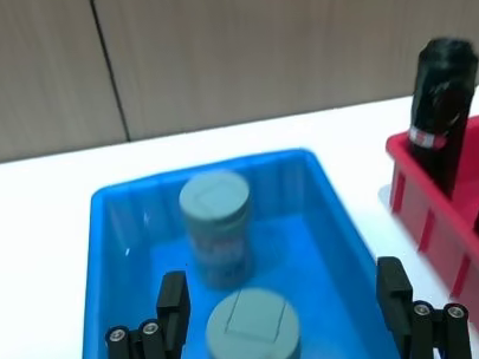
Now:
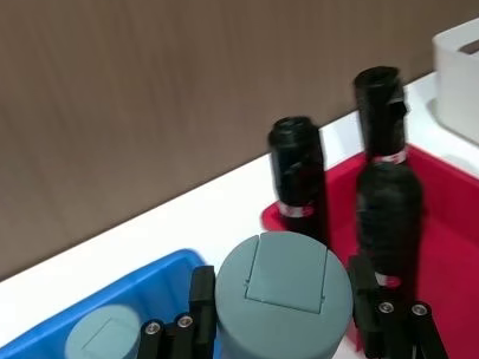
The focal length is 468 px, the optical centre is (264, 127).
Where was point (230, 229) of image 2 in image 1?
[348, 154]
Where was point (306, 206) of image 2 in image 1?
[440, 136]
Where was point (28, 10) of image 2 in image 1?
out of view
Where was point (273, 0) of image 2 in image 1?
out of view
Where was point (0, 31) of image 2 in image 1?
out of view
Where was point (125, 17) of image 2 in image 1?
out of view
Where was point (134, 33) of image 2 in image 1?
out of view
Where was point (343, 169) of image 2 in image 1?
out of view
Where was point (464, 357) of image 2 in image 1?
out of view
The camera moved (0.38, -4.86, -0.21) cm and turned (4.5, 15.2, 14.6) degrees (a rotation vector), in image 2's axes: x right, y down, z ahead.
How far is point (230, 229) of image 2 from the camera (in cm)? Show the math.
Match in image 1: (348, 154)
Lens distortion: small
With the camera's turn undone = (348, 154) rotated by (-4.5, -15.2, -14.6) degrees = (233, 184)
Shift in y = 184 − 229 = -45 px
Pixels from centre = 184 − 127 = 57 px
Depth = (focal length × move down − pixels from centre × move ahead) / shift = (468 × (-4.86) − 57 × (-0.21)) / (-45) = (-2274.48 − (-11.97)) / (-45) = -2262.51 / (-45) = 50.3 cm
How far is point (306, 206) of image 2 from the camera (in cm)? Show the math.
Match in image 1: (440, 136)
Lens distortion: small
With the camera's turn undone = (440, 136) rotated by (-4.5, -15.2, -14.6) degrees = (311, 144)
Shift in y = 144 − 206 = -62 px
Pixels from centre = 144 − 127 = 17 px
Depth = (focal length × move down − pixels from centre × move ahead) / shift = (468 × (-4.86) − 17 × (-0.21)) / (-62) = (-2274.48 − (-3.57)) / (-62) = -2270.91 / (-62) = 36.6 cm
